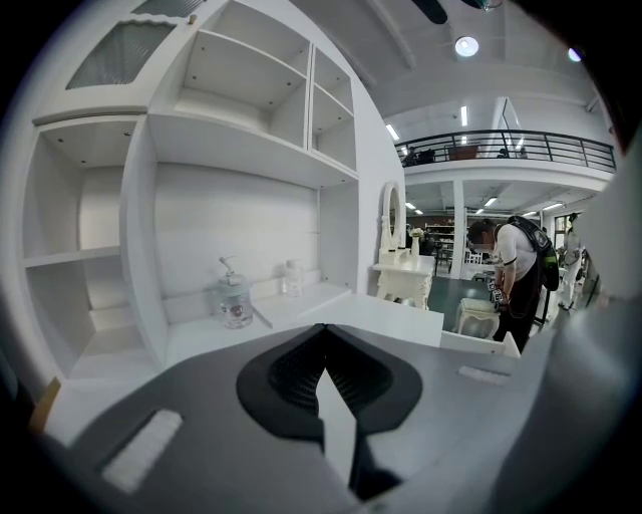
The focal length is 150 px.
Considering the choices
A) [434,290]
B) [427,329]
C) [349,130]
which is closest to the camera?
[427,329]

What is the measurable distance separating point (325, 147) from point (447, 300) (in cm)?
270.9

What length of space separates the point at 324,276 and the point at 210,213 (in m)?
0.580

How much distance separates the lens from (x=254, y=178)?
512mm

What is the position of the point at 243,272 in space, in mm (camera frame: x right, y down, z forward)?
(-290, 66, 523)

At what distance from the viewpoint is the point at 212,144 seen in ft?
0.903

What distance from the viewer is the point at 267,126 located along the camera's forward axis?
49.6 centimetres

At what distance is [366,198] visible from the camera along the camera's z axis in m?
1.111

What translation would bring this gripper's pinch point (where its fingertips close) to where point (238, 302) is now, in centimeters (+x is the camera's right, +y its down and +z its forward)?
(-23.2, 7.6, 25.9)

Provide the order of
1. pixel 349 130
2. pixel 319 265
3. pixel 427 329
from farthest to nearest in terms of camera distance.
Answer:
pixel 319 265, pixel 349 130, pixel 427 329

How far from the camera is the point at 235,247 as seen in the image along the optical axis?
49.5cm

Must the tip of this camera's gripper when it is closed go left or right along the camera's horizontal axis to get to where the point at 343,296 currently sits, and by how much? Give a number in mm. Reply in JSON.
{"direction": "right", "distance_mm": 86}

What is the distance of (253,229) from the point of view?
53.7 centimetres

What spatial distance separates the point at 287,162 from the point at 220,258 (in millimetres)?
356

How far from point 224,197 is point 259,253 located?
9.52 inches

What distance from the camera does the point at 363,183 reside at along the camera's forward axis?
106.2cm

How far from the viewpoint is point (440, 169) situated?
2639mm

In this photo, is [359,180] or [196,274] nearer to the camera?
[196,274]

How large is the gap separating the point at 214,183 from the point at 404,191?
7.582ft

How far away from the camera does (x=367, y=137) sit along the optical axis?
1088 millimetres

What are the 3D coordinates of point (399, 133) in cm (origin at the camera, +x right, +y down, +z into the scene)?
(255.1, -398.0, 382.5)

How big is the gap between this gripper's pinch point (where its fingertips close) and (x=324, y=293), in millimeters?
531

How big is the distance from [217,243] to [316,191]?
1.713 feet

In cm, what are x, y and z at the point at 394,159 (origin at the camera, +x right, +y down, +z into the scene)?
(93.5, -122.4, 163.8)

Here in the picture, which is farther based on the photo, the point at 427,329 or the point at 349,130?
the point at 349,130

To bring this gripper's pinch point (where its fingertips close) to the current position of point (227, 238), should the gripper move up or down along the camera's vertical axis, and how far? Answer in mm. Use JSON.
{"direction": "up", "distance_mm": 110}
